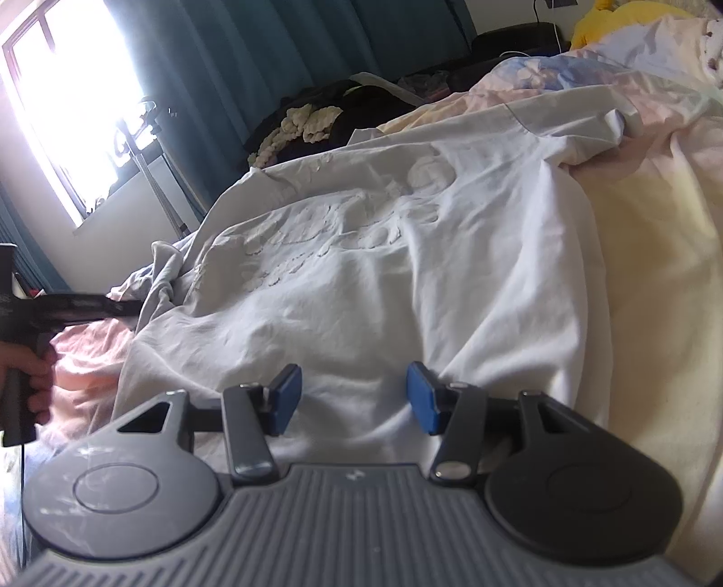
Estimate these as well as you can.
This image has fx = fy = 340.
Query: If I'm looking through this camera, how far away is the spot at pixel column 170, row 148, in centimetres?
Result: Looks like 103.7 centimetres.
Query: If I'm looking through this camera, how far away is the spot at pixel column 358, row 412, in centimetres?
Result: Looks like 13.1 centimetres.
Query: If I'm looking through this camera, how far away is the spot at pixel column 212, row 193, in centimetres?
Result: Looks like 136.8 centimetres.
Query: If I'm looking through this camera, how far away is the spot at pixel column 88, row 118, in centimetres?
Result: Looks like 111.8 centimetres.
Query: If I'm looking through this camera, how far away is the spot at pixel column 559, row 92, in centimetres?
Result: Looks like 24.7 centimetres.
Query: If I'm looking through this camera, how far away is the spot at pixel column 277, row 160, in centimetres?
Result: Looks like 119.6 centimetres.
